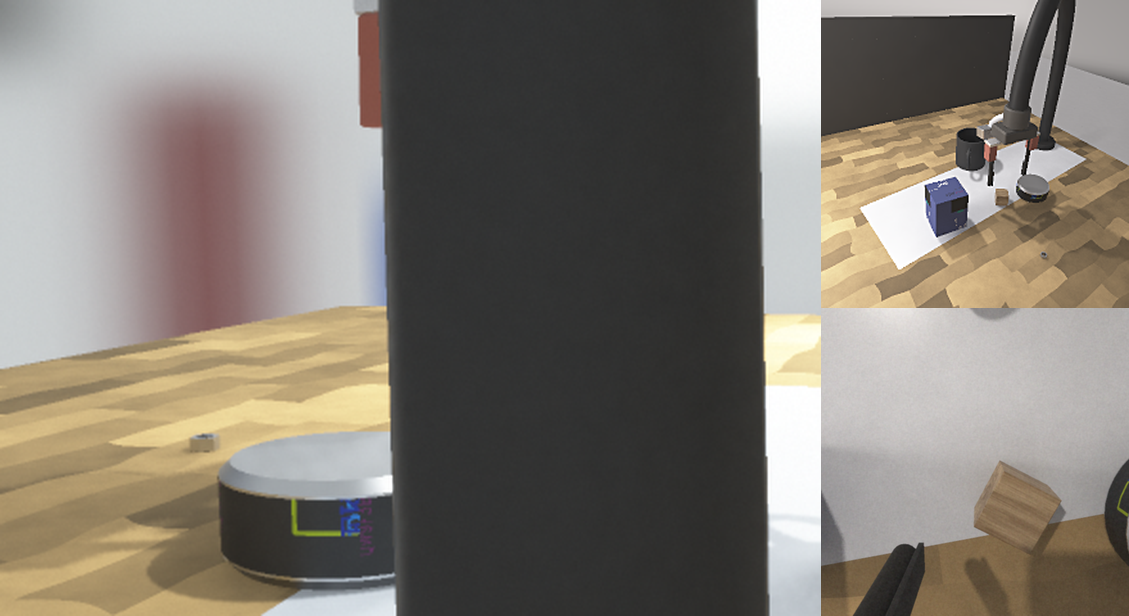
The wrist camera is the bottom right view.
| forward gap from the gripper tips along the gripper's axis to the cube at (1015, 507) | 4 cm |
